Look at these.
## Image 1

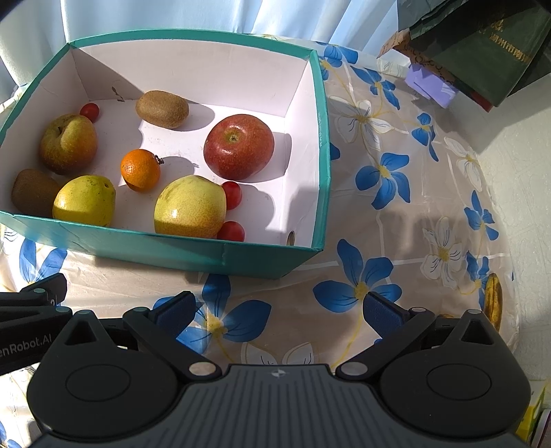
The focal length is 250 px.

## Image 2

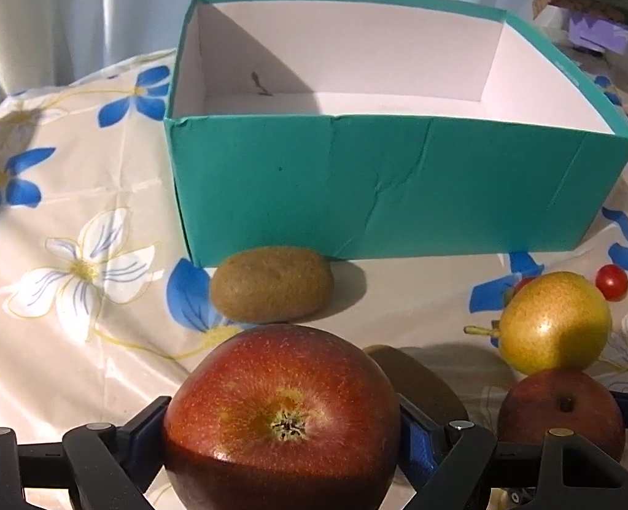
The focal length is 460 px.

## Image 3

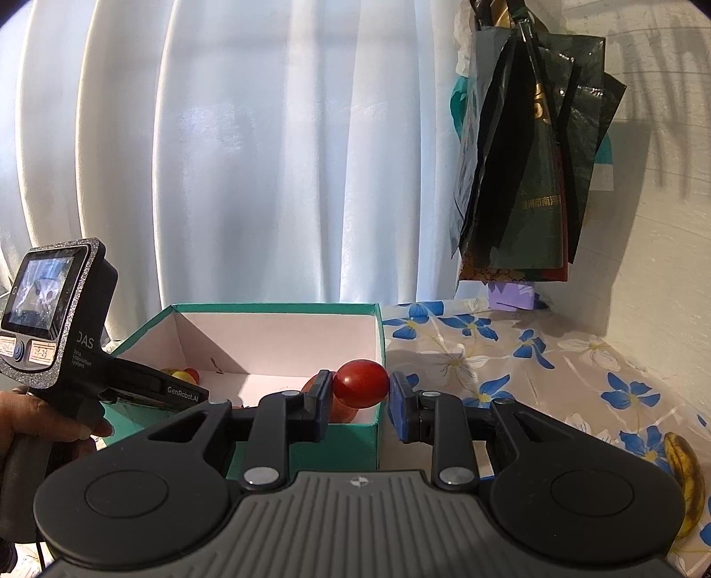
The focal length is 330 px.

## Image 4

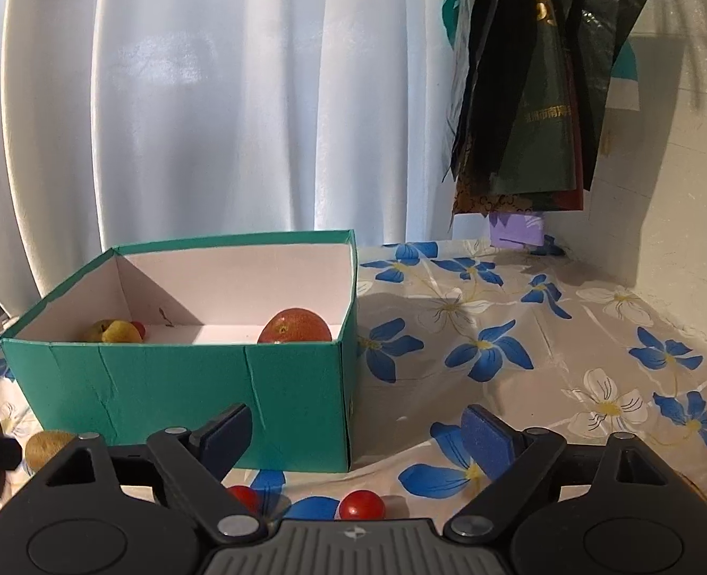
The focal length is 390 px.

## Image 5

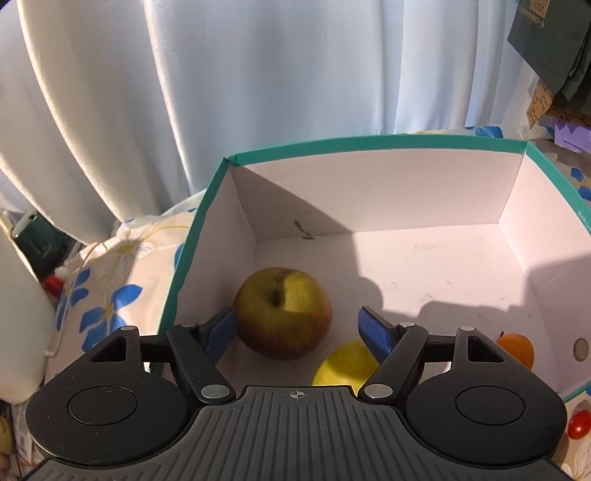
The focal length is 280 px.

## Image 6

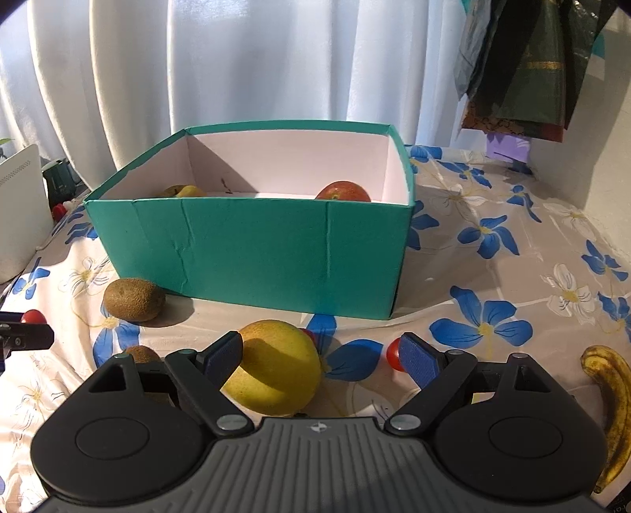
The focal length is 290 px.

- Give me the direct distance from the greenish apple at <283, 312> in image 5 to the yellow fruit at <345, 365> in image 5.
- 5.2 centimeters.
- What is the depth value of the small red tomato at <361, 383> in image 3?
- 12.8 centimeters.
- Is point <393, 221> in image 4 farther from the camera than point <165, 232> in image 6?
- Yes.
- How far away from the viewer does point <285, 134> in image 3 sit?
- 49.4 centimeters.
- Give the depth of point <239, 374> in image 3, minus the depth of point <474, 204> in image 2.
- 17.3 centimeters.
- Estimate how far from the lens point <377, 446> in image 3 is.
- 21.0 centimeters.
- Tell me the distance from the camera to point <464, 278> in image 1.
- 29.3 centimeters.
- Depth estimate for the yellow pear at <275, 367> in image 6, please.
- 14.9 centimeters.
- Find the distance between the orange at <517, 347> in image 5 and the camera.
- 13.2 centimeters.
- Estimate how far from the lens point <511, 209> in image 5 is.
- 22.3 centimeters.
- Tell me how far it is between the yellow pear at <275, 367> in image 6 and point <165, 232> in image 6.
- 13.7 centimeters.
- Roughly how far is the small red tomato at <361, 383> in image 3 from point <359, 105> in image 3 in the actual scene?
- 51.3 centimeters.
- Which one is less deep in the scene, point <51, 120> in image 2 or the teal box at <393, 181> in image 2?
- The teal box at <393, 181> in image 2.
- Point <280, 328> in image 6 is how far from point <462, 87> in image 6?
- 40.5 centimeters.
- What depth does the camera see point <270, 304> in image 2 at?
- 23.2 centimeters.
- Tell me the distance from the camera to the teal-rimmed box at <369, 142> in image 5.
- 20.1 centimeters.
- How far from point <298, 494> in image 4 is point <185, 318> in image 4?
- 27.5 centimeters.
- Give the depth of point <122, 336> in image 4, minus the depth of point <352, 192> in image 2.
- 8.2 centimeters.
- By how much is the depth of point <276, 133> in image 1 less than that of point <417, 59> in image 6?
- 13.7 centimeters.
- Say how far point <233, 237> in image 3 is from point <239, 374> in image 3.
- 24.1 centimeters.
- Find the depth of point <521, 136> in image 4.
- 36.8 centimeters.
